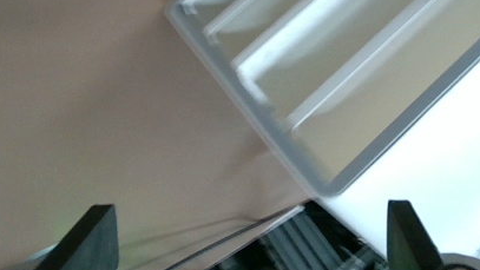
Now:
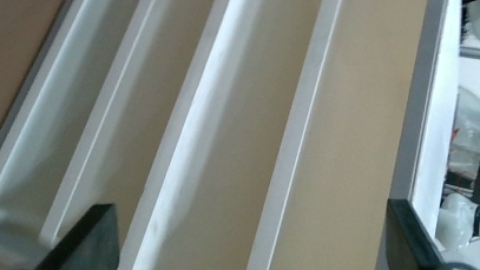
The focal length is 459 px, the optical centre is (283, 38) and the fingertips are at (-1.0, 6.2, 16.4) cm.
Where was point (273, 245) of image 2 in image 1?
[322, 100]
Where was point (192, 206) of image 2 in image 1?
[298, 62]
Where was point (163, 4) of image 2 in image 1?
out of view
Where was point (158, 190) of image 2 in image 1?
[276, 31]
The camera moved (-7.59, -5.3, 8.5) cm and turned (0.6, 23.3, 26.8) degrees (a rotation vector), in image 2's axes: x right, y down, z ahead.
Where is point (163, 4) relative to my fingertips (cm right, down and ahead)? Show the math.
In image 1: out of view, so can't triangulate
Estimated depth: about 34.1 cm
Right of the camera = (x - centre x) * depth / focal length = (163 - 283) * 34.1 / 459 = -8.9 cm
Down from the camera = (y - centre y) * depth / focal length = (4 - 38) * 34.1 / 459 = -2.5 cm
From the fingertips = (right, down, depth) - fingertips = (-8.9, -2.5, 34.1) - (-1.0, 6.2, 16.4) = (-7.9, -8.7, 17.7) cm
Between the fingers? no
